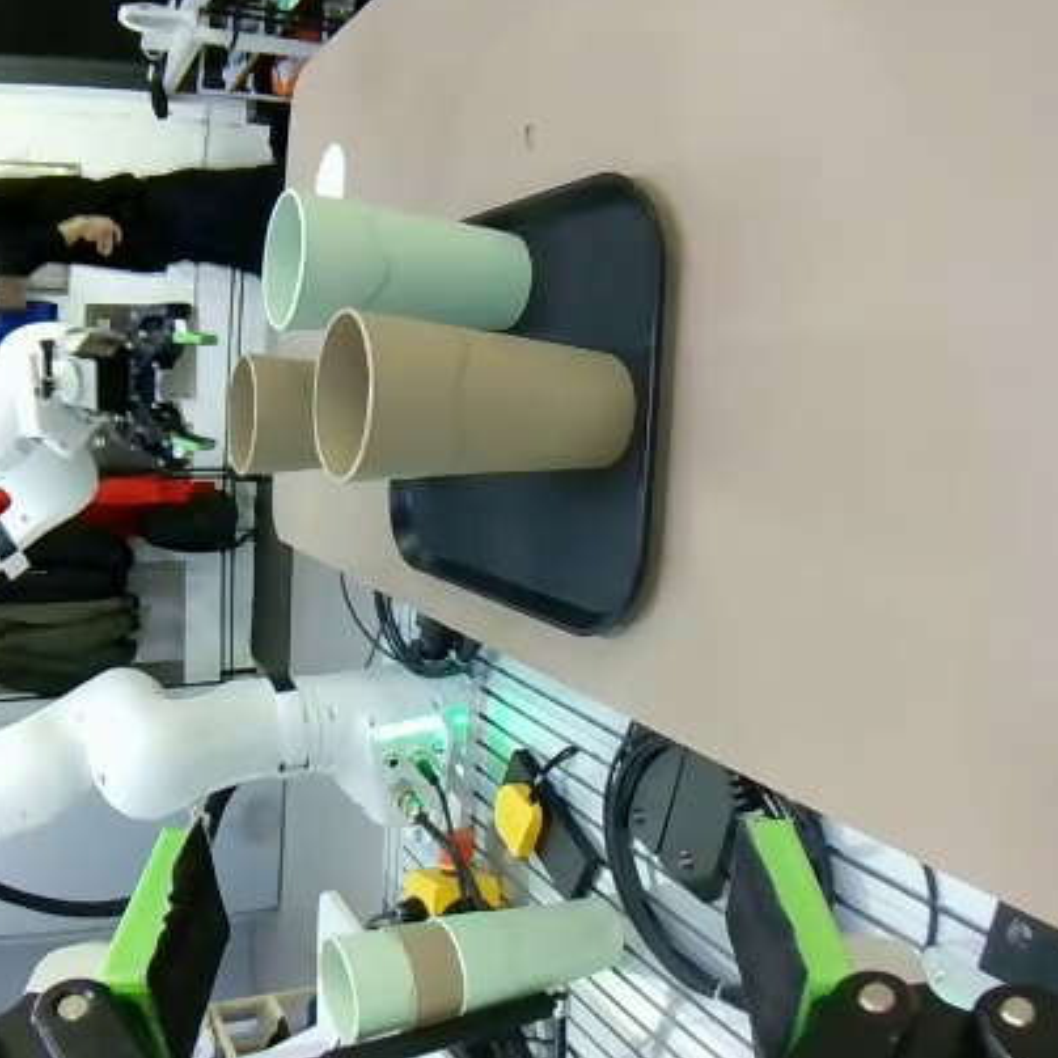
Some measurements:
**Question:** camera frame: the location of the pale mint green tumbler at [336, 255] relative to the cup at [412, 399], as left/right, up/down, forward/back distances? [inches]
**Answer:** 1.9 inches left / 4.0 inches up / 3.3 inches forward

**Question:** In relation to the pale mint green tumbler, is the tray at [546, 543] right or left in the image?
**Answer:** Right

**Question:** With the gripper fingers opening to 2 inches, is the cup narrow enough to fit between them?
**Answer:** No

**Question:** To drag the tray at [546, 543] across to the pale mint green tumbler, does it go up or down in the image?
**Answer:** Up

